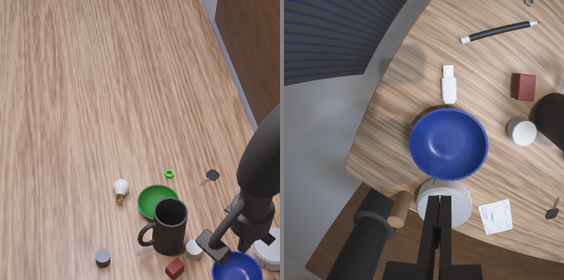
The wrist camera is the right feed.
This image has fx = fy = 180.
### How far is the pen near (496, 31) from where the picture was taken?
16.9 centimetres

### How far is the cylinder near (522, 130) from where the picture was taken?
19.2 centimetres

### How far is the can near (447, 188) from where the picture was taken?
23.3 centimetres

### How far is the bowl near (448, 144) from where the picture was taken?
23.9 centimetres

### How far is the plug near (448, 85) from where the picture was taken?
20.2 centimetres

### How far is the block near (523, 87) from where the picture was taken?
17.4 centimetres

